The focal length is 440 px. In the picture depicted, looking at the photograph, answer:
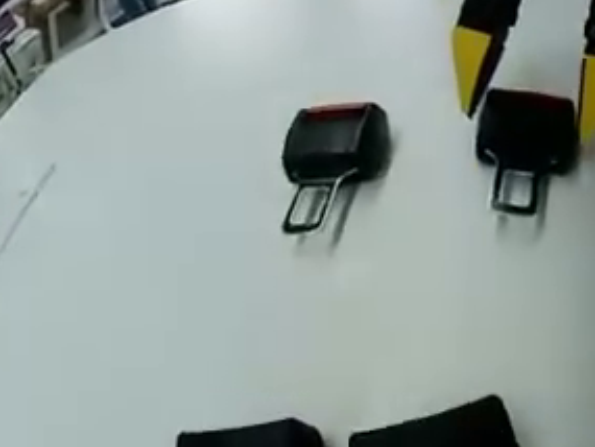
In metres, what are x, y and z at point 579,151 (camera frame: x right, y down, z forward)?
(0.145, -0.046, 0.201)

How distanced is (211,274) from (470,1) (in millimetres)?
189

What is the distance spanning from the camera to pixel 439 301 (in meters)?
0.169

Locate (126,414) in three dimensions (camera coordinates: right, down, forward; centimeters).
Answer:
(-8.8, 8.1, 18.8)

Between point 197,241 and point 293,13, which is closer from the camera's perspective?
point 197,241

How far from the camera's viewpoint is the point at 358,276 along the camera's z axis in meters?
0.190

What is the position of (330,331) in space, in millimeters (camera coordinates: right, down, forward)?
(13, 44, 177)

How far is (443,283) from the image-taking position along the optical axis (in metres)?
0.174

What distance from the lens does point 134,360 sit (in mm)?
205

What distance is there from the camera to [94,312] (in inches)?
9.42

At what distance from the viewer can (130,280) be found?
0.242 metres

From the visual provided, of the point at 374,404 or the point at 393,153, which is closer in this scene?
the point at 374,404

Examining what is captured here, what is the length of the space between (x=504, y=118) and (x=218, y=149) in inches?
7.06

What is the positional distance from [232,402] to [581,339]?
143mm

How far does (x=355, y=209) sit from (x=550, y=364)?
0.117 meters

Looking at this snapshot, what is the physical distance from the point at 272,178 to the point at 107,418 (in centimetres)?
15.3

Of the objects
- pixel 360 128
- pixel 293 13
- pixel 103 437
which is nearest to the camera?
pixel 103 437

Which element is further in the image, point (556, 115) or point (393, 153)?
point (393, 153)

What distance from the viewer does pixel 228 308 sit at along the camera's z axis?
8.03 inches

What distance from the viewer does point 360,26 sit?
369 millimetres

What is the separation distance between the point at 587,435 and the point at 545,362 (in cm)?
3.2

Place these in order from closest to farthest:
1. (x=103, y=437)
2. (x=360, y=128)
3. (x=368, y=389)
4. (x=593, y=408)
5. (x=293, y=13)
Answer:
(x=593, y=408)
(x=368, y=389)
(x=103, y=437)
(x=360, y=128)
(x=293, y=13)

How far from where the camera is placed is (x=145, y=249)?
0.254 metres
